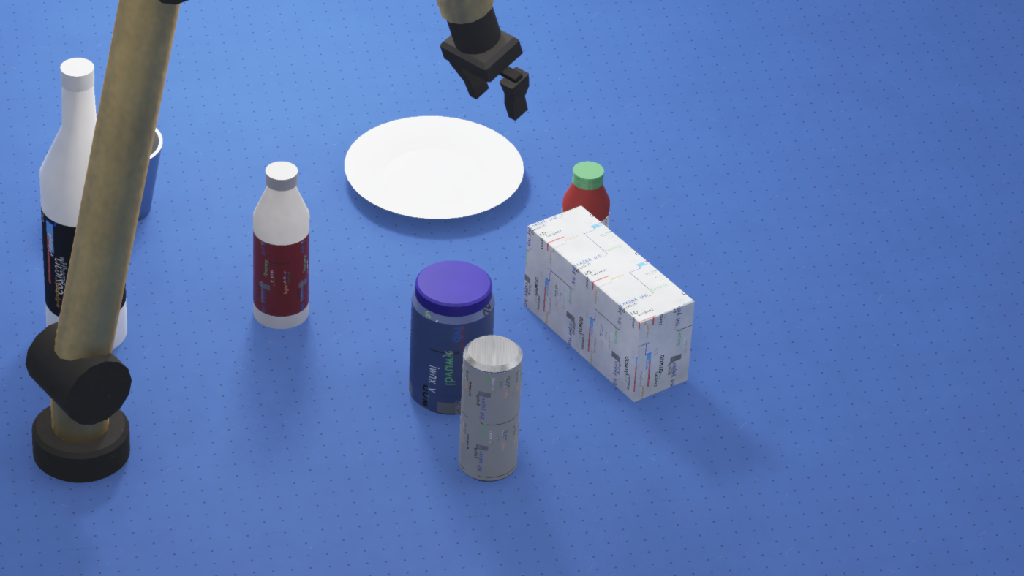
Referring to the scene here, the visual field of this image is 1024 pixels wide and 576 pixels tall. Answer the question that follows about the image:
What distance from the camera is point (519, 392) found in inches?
126.57

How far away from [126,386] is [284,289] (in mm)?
251

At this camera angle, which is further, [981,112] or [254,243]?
[981,112]

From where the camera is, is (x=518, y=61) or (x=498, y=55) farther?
(x=518, y=61)

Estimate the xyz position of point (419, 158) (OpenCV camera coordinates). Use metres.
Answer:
(-0.095, -0.132, 3.659)

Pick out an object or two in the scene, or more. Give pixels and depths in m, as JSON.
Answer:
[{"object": "plate", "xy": [434, 167], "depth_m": 3.648}, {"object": "can", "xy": [490, 408], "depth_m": 3.202}]

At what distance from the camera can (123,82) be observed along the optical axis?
9.976ft

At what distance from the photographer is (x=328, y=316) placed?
3447 millimetres

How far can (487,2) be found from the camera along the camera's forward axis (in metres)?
3.246

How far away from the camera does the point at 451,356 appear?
10.778ft

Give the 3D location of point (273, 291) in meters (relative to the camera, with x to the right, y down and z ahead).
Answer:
(-0.226, 0.003, 3.402)

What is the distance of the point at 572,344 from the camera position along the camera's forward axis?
11.224ft

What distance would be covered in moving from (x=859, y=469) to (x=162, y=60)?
29.84 inches

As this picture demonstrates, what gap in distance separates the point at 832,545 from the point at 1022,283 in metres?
0.460

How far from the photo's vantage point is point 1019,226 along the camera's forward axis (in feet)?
11.862

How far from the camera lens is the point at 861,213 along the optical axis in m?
3.622

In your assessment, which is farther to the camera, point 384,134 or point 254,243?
point 384,134

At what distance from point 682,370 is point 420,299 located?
0.903 feet
